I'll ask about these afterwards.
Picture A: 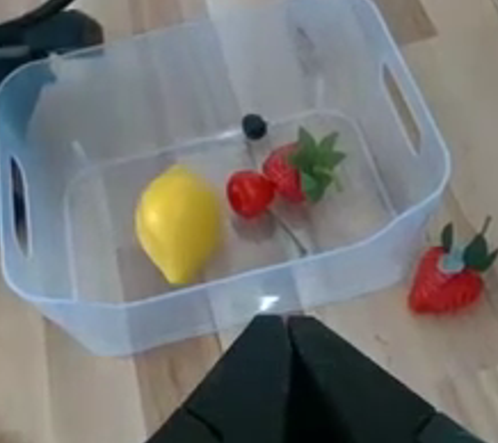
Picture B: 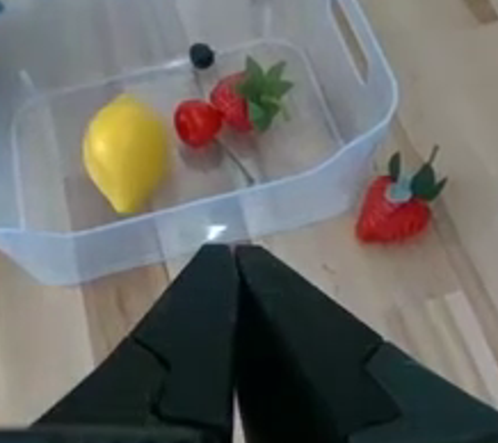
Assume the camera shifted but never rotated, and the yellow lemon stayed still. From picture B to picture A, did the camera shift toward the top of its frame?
yes
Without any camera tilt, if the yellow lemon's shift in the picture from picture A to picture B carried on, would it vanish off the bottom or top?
top
